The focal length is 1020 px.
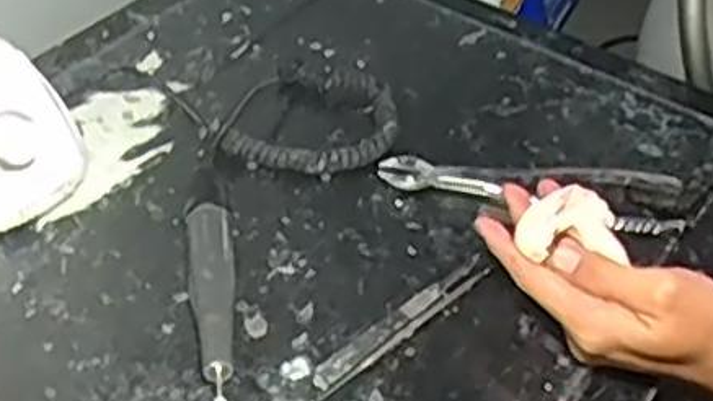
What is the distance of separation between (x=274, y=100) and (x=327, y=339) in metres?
0.21

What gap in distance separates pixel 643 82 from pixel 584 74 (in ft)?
0.15

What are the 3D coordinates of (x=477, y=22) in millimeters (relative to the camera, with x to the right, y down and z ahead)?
(95, -141, 802)

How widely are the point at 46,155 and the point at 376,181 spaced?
0.673 feet

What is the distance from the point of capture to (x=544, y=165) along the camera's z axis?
68.6 centimetres

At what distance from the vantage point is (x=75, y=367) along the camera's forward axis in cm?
54.0

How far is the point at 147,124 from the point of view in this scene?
68.7cm

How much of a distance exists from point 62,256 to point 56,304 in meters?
0.04

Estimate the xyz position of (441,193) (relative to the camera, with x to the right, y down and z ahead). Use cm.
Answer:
(5.5, -0.5, 65.5)

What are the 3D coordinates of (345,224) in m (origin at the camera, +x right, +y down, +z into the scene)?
(-0.007, 0.015, 0.629)

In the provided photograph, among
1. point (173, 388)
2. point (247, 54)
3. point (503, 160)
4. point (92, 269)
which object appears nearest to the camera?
point (173, 388)

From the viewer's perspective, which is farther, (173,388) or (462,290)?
(462,290)

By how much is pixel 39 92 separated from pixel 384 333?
25.3cm

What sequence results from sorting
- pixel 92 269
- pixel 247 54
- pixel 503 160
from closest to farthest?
pixel 92 269, pixel 503 160, pixel 247 54

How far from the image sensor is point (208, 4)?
79.9 cm

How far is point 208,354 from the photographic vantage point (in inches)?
21.01

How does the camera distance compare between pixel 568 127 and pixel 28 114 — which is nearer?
pixel 28 114

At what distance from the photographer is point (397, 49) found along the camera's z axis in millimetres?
771

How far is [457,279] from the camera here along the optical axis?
598 millimetres

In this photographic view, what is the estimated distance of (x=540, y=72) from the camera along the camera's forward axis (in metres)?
0.75

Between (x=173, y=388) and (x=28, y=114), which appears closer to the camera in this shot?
(x=173, y=388)

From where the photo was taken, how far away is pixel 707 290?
50.2 centimetres

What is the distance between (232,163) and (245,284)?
0.10 metres
